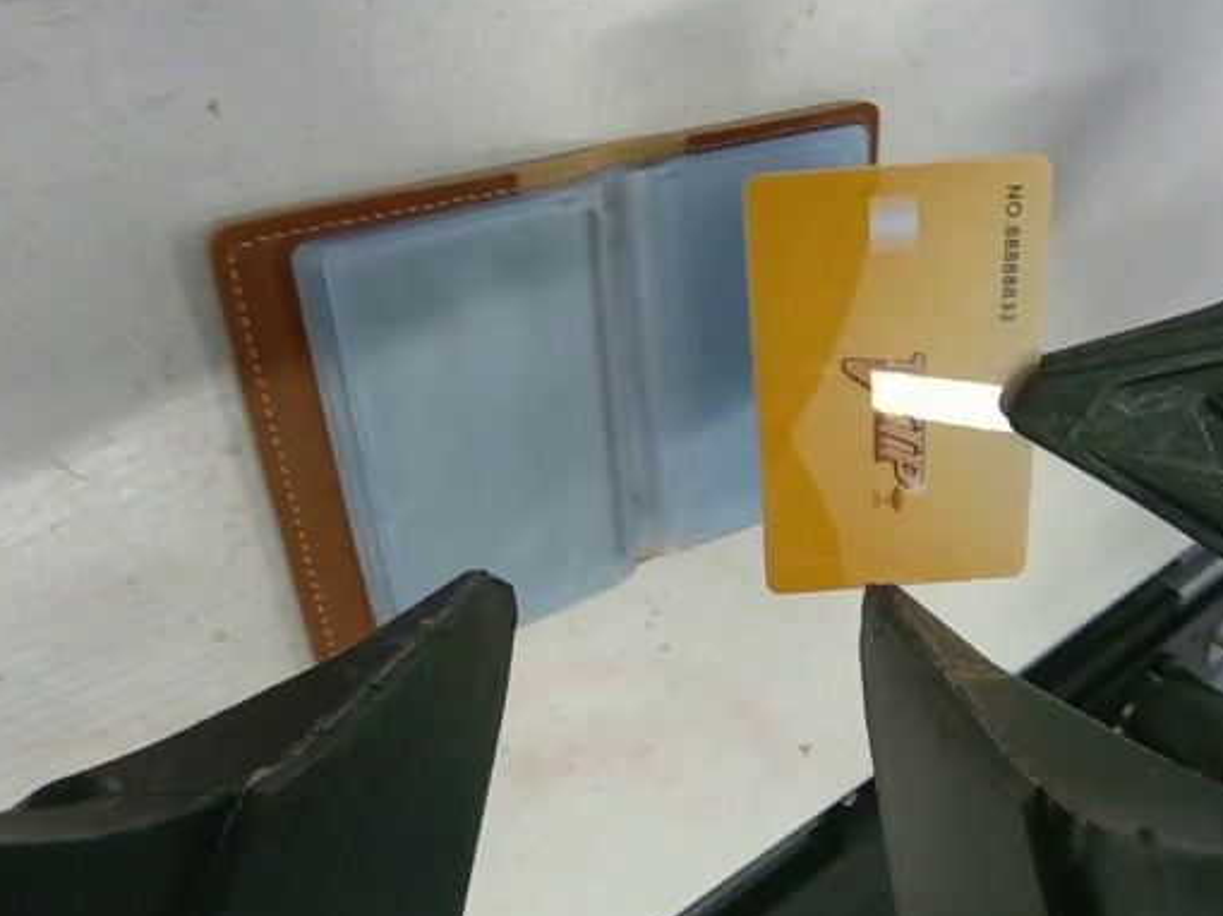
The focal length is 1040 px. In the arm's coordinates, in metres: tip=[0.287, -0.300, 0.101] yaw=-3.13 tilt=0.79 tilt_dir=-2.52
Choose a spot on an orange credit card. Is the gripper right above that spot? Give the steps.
Orange credit card: at (898, 375)
Going straight down, the gripper lands at: (434, 427)
Offset right in the picture ≈ 0.065 m
Offset up in the picture ≈ 0.013 m
Picture right, in the arm's axes = (cos(yaw), sin(yaw)) = (cos(-3.13), sin(-3.13)) = (-1.000, -0.012)
Picture up, in the arm's axes = (-sin(yaw), cos(yaw)) = (0.012, -1.000)
Move = offset right · picture right + offset up · picture up = 0.065 · (-1.000, -0.012) + 0.013 · (0.012, -1.000) = (-0.065, -0.014) m
Target = tip + move = (0.287, -0.300) + (-0.065, -0.014) = (0.222, -0.314) m
Distance to move = √((-0.065)² + (-0.014)²) = 0.066 m
Lined up (within 0.02 m)? 0.066 ≥ 0.02, so no
